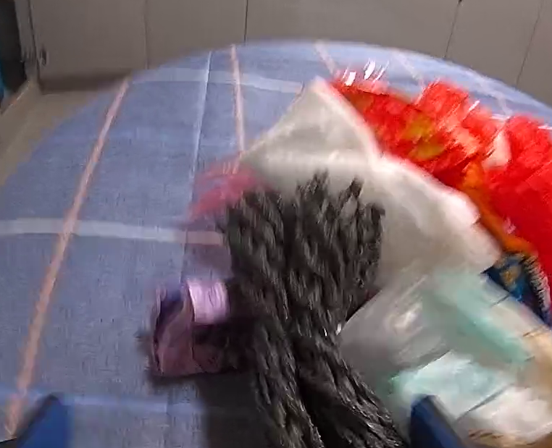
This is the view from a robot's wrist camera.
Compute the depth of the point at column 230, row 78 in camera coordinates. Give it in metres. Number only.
0.36
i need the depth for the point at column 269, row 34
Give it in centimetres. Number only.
165
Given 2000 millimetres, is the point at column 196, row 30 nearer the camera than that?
Yes
